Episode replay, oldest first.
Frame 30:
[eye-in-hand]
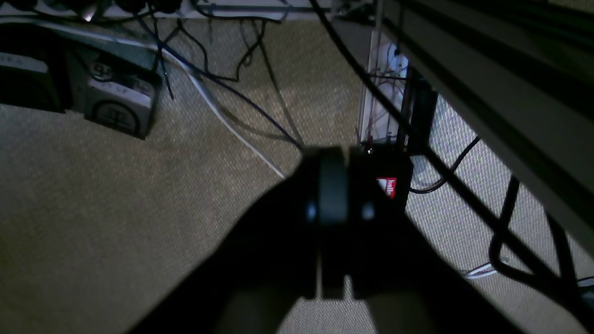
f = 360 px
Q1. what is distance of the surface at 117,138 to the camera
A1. 57.6 centimetres.

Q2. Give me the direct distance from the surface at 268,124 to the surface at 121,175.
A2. 25.3 centimetres.

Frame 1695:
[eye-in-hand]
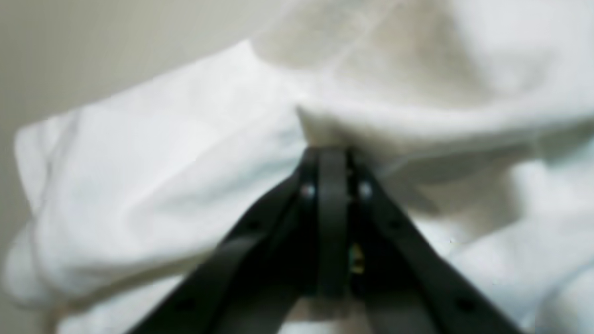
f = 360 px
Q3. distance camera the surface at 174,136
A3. 13.9 centimetres.

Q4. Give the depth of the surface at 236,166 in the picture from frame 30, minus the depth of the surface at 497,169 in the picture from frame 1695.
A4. 47.2 centimetres.

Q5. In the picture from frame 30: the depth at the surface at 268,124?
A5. 56.7 centimetres.

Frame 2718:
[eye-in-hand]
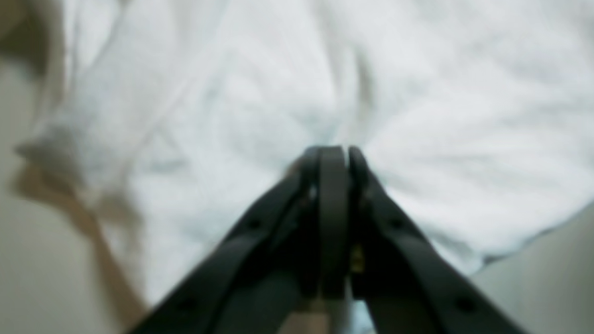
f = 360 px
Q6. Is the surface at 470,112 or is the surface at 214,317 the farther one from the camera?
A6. The surface at 470,112.

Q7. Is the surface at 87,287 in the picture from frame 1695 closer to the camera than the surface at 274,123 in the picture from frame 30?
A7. Yes.

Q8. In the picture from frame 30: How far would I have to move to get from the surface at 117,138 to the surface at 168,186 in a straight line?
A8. 10.3 centimetres.

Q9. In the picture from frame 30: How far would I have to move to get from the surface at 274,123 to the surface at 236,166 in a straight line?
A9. 9.2 centimetres.

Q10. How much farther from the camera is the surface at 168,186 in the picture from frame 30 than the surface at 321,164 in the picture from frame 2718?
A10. 50.4 centimetres.

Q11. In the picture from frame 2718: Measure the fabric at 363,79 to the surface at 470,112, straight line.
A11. 4.5 centimetres.

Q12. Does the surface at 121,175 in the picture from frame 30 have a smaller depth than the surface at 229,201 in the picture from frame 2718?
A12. No.

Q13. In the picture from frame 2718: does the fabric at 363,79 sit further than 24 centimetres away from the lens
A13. No.

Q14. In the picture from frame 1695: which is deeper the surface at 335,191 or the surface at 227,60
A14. The surface at 227,60.

